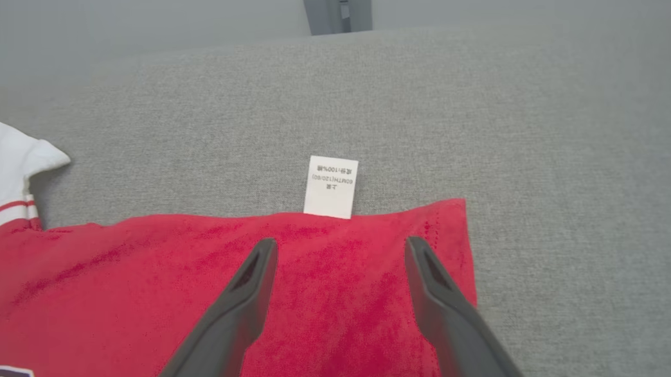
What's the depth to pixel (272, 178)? I'd estimate 19.5 cm.
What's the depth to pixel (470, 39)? I'd estimate 24.9 cm.
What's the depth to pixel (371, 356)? I'd estimate 14.1 cm.
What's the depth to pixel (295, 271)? I'd estimate 16.0 cm.
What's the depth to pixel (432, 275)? I'd estimate 8.9 cm.
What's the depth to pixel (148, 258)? I'd estimate 17.4 cm.
